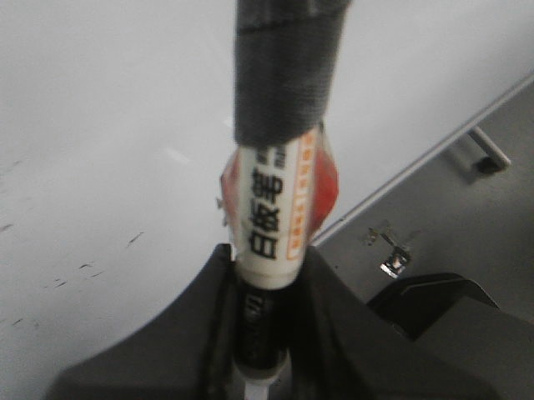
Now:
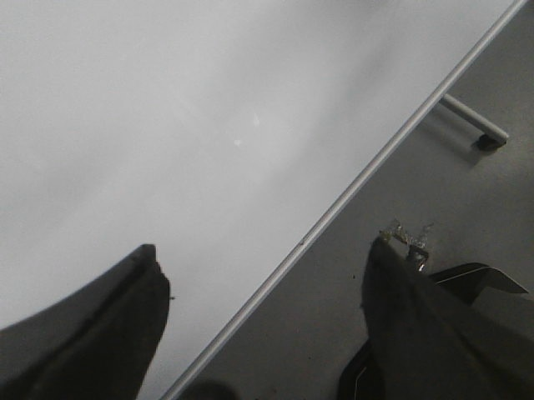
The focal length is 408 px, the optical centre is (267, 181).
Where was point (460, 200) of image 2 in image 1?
[450, 213]
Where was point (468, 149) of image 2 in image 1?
[468, 168]
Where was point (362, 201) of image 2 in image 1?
hidden
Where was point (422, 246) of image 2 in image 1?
[406, 249]
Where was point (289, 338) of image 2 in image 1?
hidden
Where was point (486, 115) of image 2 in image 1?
[491, 138]
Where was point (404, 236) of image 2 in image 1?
[391, 237]
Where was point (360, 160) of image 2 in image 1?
[415, 149]
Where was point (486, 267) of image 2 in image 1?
[465, 279]
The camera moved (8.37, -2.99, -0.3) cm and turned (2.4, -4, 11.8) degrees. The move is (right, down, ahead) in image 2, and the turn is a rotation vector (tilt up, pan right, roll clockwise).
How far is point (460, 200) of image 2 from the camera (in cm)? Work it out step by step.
Same point in image 1: (450, 213)
Lens distortion: small
Without the rotation = (450, 213) rotated by (-2.4, 4, -11.8) degrees = (490, 189)
Disparity in x = 490 - 460 = 30 px
Pixels from centre = 490 - 267 = 223 px
Depth = (focal length * move right - pixels from centre * move ahead) / disparity = (408 * 8.37 - 223 * (-0.3)) / 30 = (3414.96 - (-66.9)) / 30 = 3481.86 / 30 = 116.1 cm
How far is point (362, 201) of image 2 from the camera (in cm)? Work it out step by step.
Same point in image 1: hidden, so can't triangulate
Estimated depth ~ 116.7 cm
